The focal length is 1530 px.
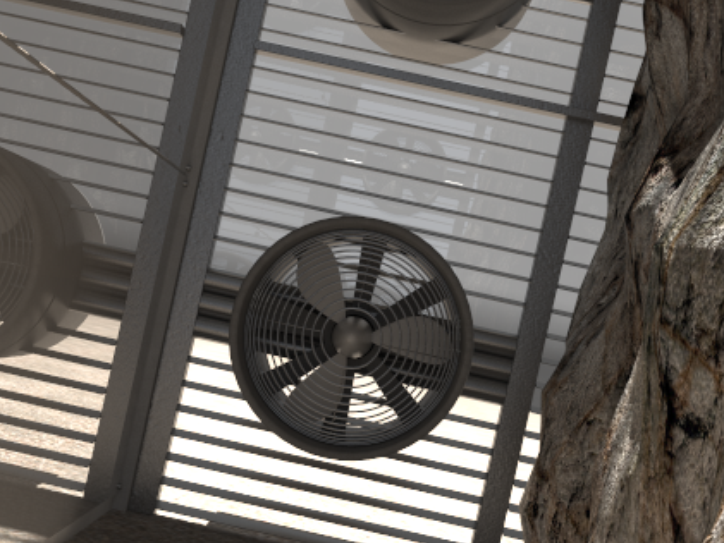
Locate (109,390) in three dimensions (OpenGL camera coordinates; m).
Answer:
(-1.64, -0.77, -9.80)

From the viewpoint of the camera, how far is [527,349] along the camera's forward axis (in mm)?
11295

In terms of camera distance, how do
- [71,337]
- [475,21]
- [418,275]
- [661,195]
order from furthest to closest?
[418,275] > [475,21] > [71,337] > [661,195]

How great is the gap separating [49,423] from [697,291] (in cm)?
387

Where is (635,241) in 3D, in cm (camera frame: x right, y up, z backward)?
(138, 15, -778)

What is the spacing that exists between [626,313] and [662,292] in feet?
7.55

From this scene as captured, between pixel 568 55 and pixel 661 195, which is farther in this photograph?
pixel 568 55

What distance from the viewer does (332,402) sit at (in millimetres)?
10498

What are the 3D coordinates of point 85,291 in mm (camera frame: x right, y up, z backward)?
(-1517, -109, -8307)

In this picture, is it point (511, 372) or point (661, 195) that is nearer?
point (661, 195)

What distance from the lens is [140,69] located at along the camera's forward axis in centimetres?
855

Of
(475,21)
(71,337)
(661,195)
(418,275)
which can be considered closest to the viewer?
(661,195)

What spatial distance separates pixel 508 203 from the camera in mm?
11468

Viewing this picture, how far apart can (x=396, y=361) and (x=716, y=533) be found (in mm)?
6479

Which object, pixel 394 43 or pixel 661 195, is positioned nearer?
pixel 661 195

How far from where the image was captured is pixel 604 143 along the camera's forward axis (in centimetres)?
1148

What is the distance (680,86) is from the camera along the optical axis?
27.8ft

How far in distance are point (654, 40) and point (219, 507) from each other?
4.89 metres

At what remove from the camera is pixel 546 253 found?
11317 millimetres

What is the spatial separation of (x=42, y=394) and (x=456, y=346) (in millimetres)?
3438

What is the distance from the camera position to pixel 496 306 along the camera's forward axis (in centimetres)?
1145

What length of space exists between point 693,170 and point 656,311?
1088 millimetres

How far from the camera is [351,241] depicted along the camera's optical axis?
1034cm
